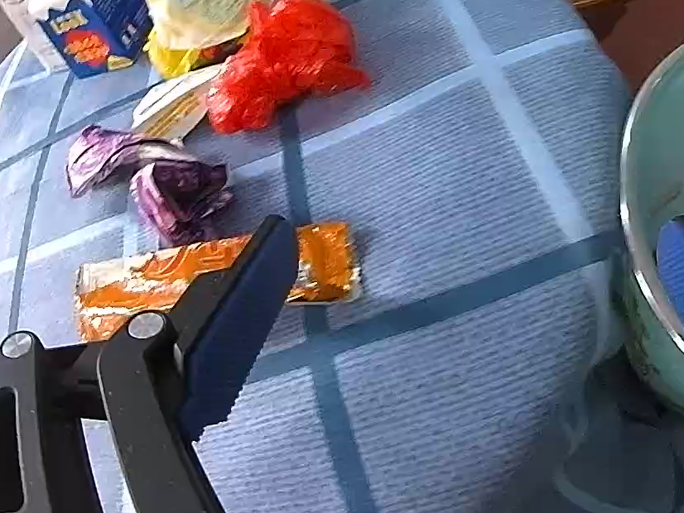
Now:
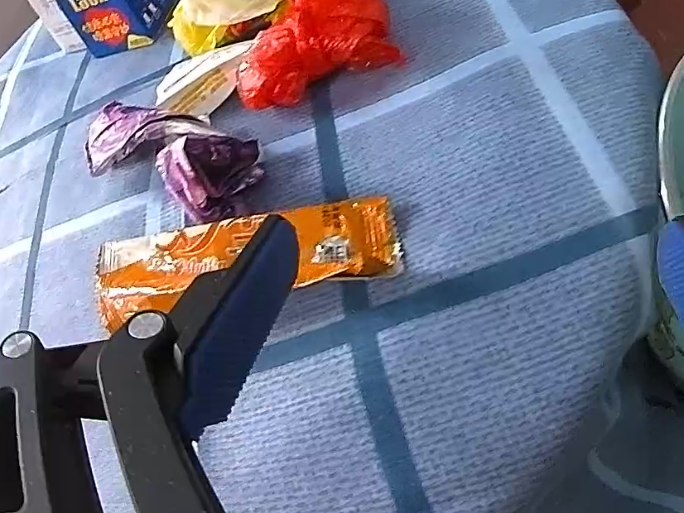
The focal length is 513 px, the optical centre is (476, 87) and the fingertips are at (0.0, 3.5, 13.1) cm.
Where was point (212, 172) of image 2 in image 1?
[181, 197]
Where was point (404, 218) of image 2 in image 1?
[364, 243]
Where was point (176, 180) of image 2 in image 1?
[148, 205]
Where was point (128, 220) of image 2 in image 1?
[107, 241]
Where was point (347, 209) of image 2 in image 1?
[308, 234]
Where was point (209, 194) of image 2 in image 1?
[178, 219]
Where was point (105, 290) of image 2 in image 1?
[84, 309]
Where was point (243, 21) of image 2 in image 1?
[215, 44]
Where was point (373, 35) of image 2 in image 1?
[337, 60]
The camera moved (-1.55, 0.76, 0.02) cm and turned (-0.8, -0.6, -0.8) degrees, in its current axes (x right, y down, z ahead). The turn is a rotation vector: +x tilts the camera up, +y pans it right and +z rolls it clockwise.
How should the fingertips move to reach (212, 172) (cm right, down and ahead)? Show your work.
In image 1: (181, 197)
Lens distortion: too large to triangulate
Depth ≈ 19.6 cm
Right of the camera ≈ -11.3 cm
Down from the camera ≈ 3.7 cm
Offset = (right, down, depth) − fingertips = (-11.3, 3.7, 19.6) − (0.0, 3.5, 13.1) = (-11.3, 0.2, 6.5) cm
Between the fingers? no
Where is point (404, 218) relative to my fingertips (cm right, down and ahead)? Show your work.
In image 1: (364, 243)
Lens distortion: too large to triangulate
Depth ≈ 19.7 cm
Right of the camera ≈ -2.9 cm
Down from the camera ≈ 5.2 cm
Offset = (right, down, depth) − fingertips = (-2.9, 5.2, 19.7) − (0.0, 3.5, 13.1) = (-2.9, 1.7, 6.6) cm
Between the fingers? no
